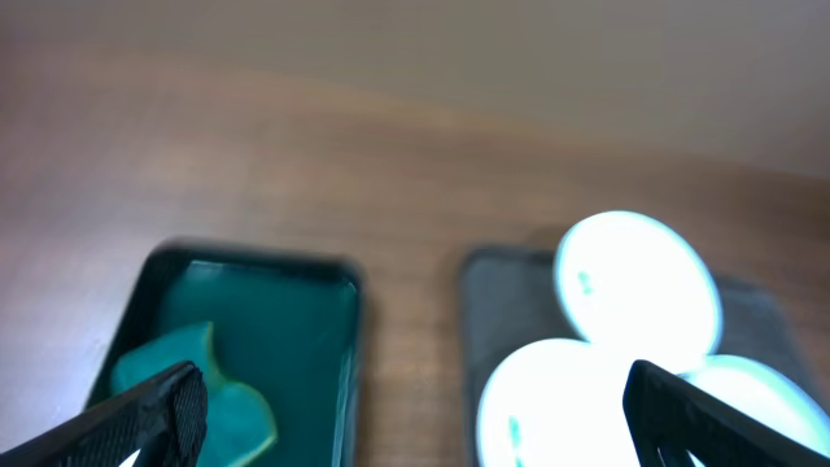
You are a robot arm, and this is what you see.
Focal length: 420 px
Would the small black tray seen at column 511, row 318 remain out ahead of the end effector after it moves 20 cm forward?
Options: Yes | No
Yes
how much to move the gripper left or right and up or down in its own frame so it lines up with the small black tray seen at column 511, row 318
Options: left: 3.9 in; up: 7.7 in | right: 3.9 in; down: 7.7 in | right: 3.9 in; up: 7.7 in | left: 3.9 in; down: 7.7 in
right: 3.9 in; down: 7.7 in
